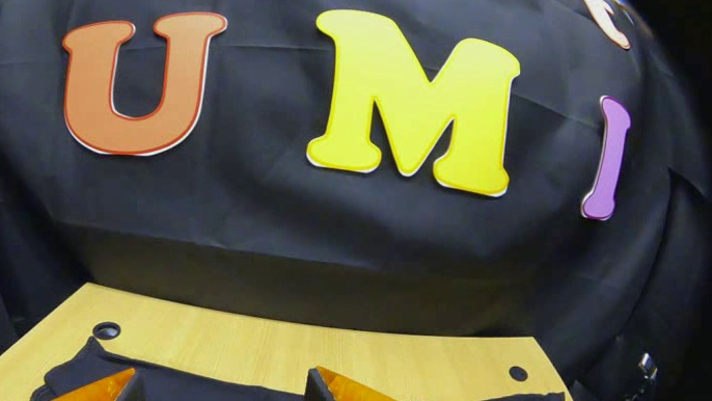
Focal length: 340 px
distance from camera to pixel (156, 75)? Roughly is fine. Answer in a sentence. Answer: Relative to the camera, pixel (156, 75) sits at a depth of 45 cm.
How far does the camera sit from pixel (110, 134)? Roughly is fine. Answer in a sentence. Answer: The z-distance from the camera to pixel (110, 134) is 44 cm.
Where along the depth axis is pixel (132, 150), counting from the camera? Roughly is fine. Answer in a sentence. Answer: The depth of pixel (132, 150) is 46 cm.
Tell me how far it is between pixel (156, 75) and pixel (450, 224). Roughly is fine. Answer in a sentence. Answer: As the crow flies, pixel (156, 75) to pixel (450, 224) is 57 cm.
